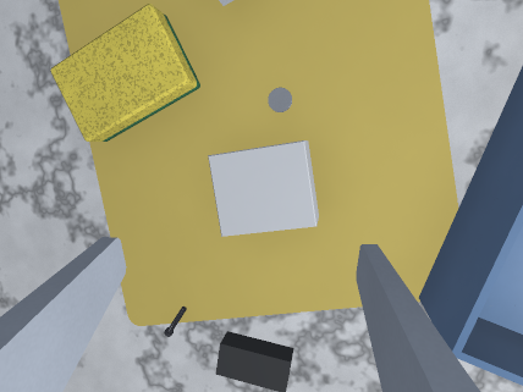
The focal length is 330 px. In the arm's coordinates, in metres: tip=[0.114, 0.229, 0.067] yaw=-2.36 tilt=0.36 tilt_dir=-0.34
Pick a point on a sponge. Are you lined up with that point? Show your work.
Sponge: at (125, 75)
Where the gripper would land: (298, 187)
Gap right in the picture ≈ -0.141 m
Gap up in the picture ≈ 0.082 m
Picture right, in the arm's axes = (cos(yaw), sin(yaw)) = (cos(-2.36), sin(-2.36)) = (-0.710, -0.704)
Picture up, in the arm's axes = (-sin(yaw), cos(yaw)) = (0.704, -0.710)
Move = gap right * picture right + gap up * picture up = -0.141 * (-0.710, -0.704) + 0.082 * (0.704, -0.710) = (0.158, 0.041) m
Goal = tip + move = (0.114, 0.229) + (0.158, 0.041) = (0.272, 0.270) m
Length of the move = sqrt(0.158^2 + 0.041^2) = 0.163 m
Lined up (within 0.02 m)? 0.163 >= 0.02, so no
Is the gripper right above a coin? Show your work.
Coin: at (280, 99)
Where the gripper would land: (298, 187)
Gap right in the picture ≈ -0.020 m
Gap up in the picture ≈ 0.066 m
Picture right, in the arm's axes = (cos(yaw), sin(yaw)) = (cos(-2.36), sin(-2.36)) = (-0.710, -0.704)
Picture up, in the arm's axes = (-sin(yaw), cos(yaw)) = (0.704, -0.710)
Move = gap right * picture right + gap up * picture up = -0.020 * (-0.710, -0.704) + 0.066 * (0.704, -0.710) = (0.061, -0.033) m
Goal = tip + move = (0.114, 0.229) + (0.061, -0.033) = (0.175, 0.196) m
Length of the move = sqrt(0.061^2 + (-0.033)^2) = 0.069 m
Lined up (within 0.02 m)? 0.069 >= 0.02, so no
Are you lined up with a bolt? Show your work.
Bolt: at (175, 323)
Where the gripper would land: (298, 187)
Gap right in the picture ≈ -0.111 m
Gap up in the picture ≈ -0.133 m
Picture right, in the arm's axes = (cos(yaw), sin(yaw)) = (cos(-2.36), sin(-2.36)) = (-0.710, -0.704)
Picture up, in the arm's axes = (-sin(yaw), cos(yaw)) = (0.704, -0.710)
Move = gap right * picture right + gap up * picture up = -0.111 * (-0.710, -0.704) + (-0.133) * (0.704, -0.710) = (-0.015, 0.173) m
Goal = tip + move = (0.114, 0.229) + (-0.015, 0.173) = (0.099, 0.402) m
Length of the move = sqrt((-0.015)^2 + 0.173^2) = 0.174 m
Lined up (within 0.02 m)? 0.174 >= 0.02, so no
